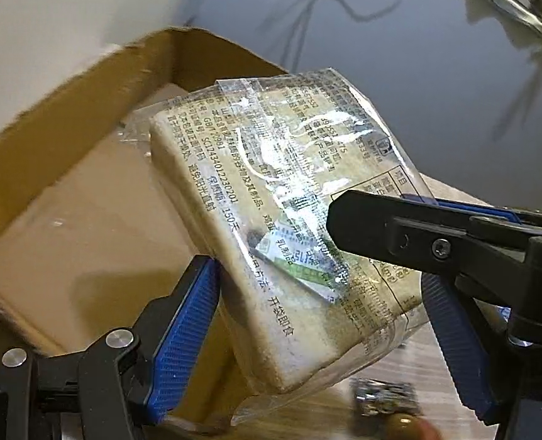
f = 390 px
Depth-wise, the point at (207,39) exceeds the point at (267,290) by 0.18 m.
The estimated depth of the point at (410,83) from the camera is 0.71 m.
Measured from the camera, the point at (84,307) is 0.19 m away.
